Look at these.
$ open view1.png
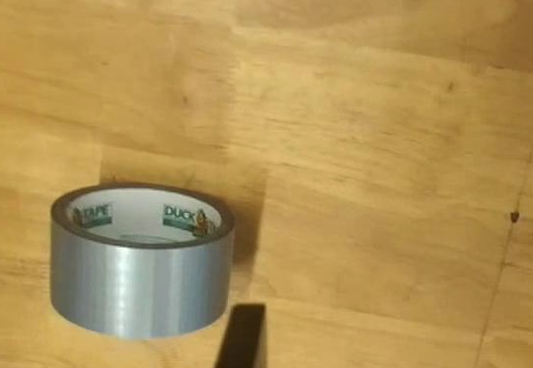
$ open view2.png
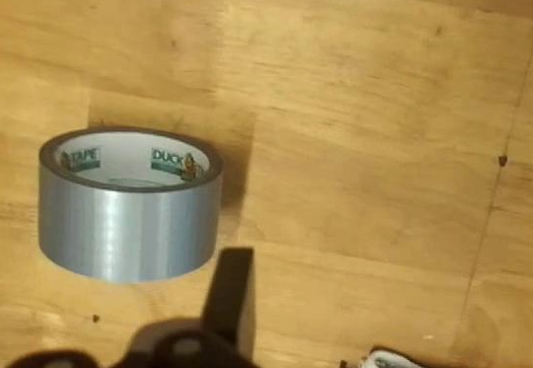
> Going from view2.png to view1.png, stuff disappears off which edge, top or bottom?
bottom
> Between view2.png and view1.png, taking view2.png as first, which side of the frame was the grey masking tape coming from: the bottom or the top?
the top
